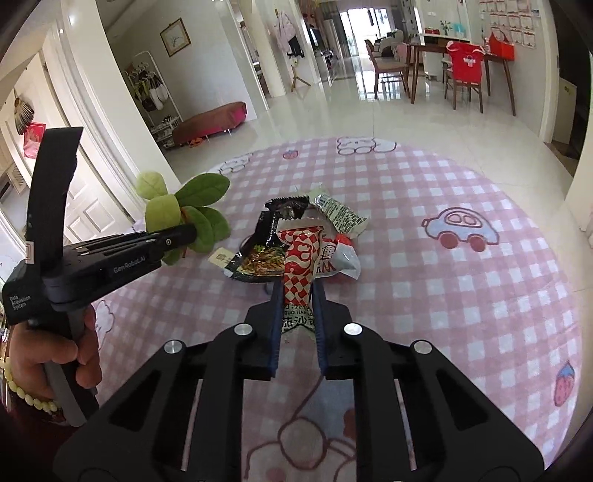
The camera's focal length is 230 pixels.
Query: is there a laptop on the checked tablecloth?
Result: no, no laptop there
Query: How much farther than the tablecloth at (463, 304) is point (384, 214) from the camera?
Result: 2.8 inches
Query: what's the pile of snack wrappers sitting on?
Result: The wrappers are on a round table covered with a pink and white checked cloth.
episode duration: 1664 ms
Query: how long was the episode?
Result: The episode lasted 1664 ms.
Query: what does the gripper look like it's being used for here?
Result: It looks like it's being used to pick up the wrappers piled on the table.
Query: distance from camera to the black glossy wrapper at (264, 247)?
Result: 7.0 inches
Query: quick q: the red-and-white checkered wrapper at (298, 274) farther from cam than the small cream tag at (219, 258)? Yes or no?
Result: no
